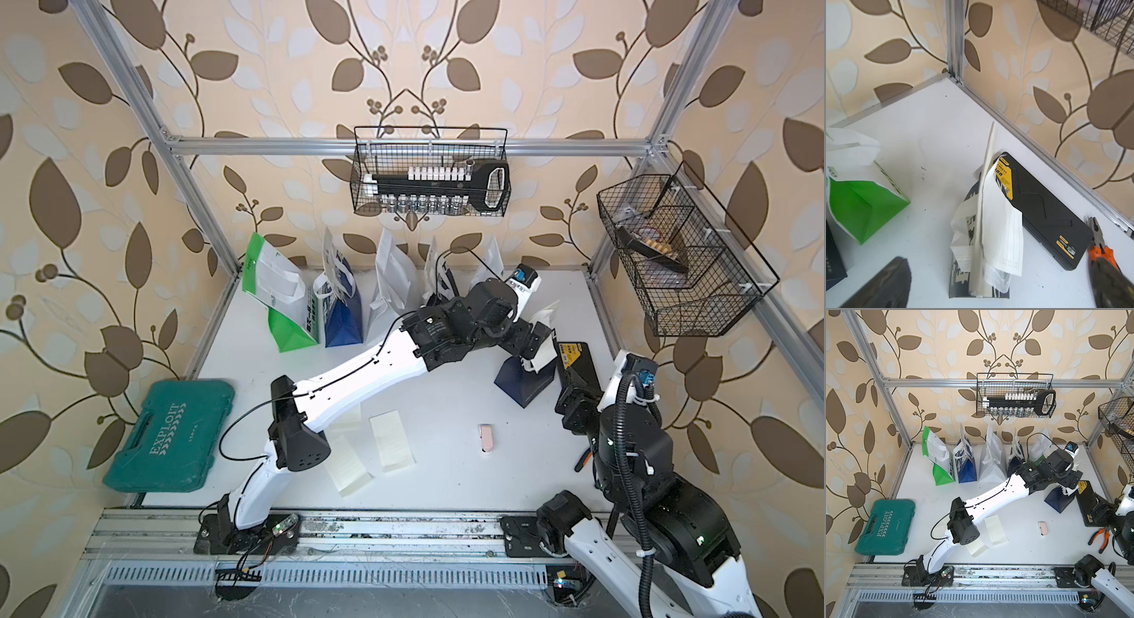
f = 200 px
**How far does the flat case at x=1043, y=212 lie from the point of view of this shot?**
39.9 centimetres

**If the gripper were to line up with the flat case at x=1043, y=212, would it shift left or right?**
Right

